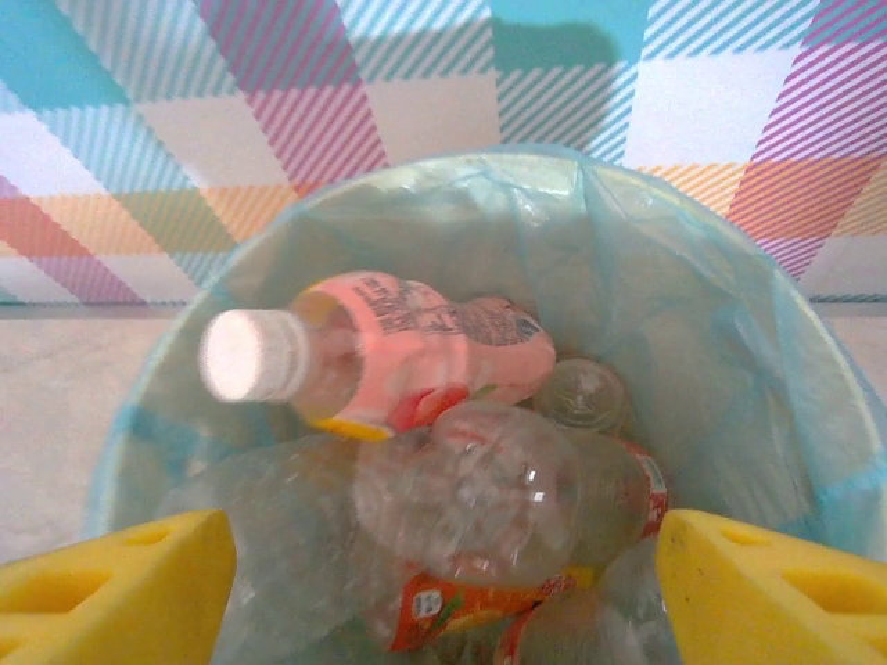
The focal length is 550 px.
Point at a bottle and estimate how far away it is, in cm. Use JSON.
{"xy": [370, 353], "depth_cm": 19.7}
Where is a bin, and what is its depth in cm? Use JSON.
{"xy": [762, 423], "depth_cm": 21.2}
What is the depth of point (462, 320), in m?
0.241
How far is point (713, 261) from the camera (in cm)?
21.5
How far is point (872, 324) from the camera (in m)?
0.489
